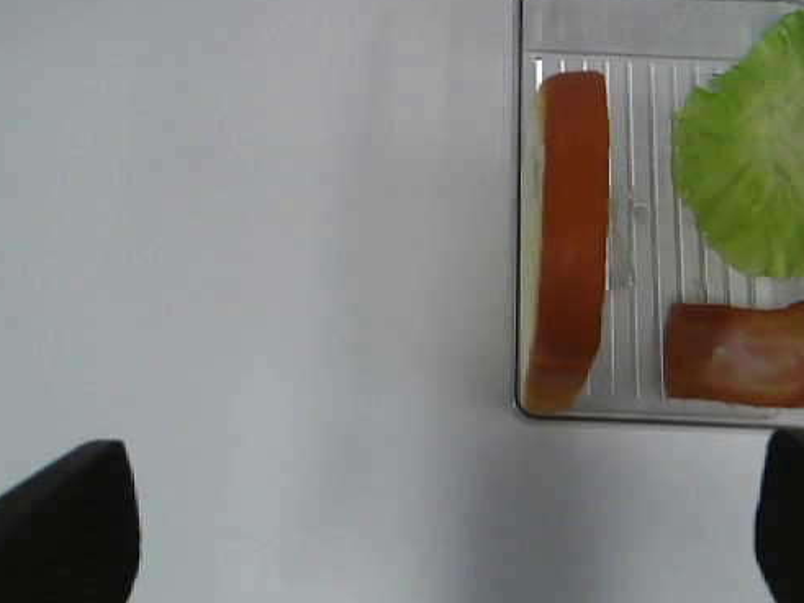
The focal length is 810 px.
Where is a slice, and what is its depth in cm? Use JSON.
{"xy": [569, 140], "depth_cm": 24.8}
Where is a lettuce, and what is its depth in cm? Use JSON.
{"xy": [783, 143], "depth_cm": 36.1}
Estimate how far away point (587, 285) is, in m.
0.242
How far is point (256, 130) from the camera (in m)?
0.378
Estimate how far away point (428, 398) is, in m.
0.353
